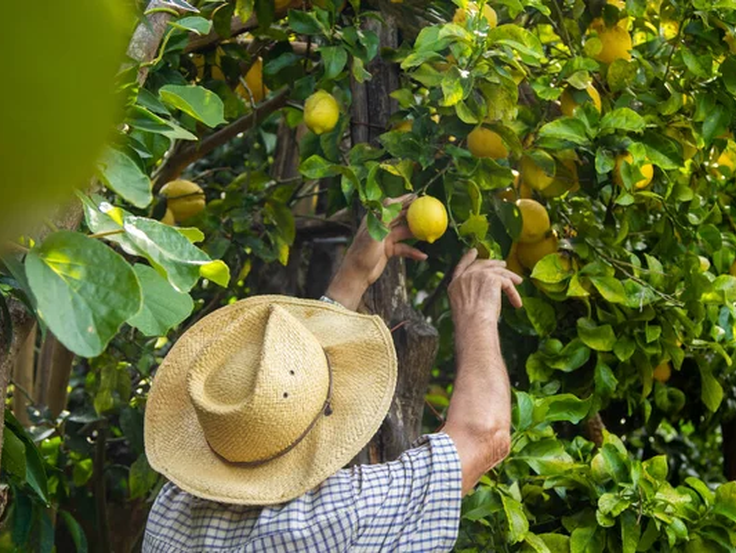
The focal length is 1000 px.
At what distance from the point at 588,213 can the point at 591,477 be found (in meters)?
0.52

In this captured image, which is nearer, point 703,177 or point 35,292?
point 35,292

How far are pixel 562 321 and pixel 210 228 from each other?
0.81 meters

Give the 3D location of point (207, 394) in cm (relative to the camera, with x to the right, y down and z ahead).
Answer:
(-25, 18, 155)

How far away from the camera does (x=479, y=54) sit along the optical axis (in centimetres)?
160

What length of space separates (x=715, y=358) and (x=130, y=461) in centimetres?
159

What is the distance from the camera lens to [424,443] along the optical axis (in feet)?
5.25

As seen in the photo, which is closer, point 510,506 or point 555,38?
point 510,506

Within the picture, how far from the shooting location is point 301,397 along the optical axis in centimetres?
152

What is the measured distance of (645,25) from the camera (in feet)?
6.79

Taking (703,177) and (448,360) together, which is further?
(448,360)

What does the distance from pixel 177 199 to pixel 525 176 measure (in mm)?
965

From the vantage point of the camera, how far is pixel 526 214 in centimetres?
190

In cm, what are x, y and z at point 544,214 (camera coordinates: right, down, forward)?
(34, -12, 191)

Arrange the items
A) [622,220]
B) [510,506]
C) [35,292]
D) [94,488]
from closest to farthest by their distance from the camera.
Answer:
1. [35,292]
2. [510,506]
3. [622,220]
4. [94,488]

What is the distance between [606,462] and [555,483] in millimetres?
100

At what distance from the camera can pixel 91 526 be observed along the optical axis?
2.57 metres

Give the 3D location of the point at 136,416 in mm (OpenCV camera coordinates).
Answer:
(-543, 328, 2342)

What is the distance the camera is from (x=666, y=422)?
110 inches

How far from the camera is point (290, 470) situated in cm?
156

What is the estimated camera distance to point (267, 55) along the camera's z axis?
2143 mm

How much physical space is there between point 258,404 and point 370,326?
0.32 meters

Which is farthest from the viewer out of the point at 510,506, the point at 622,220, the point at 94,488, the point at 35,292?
the point at 94,488
